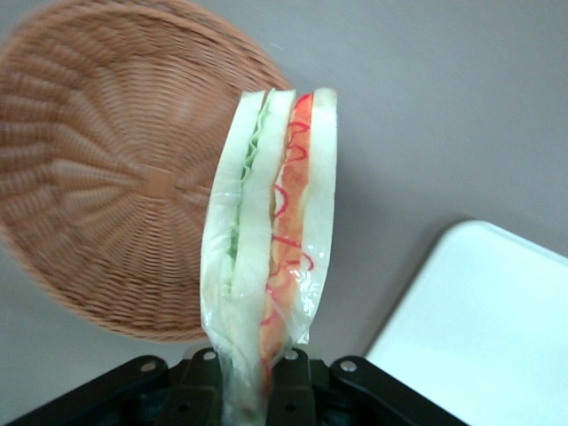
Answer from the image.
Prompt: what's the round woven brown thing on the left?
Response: It's a wicker basket.

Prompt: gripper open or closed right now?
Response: It's closed around the item it's holding, though not all the way shut.

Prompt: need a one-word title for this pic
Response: Sandwich

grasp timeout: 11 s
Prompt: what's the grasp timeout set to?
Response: 11 s

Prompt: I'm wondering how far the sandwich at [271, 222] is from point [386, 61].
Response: 22.7 cm.

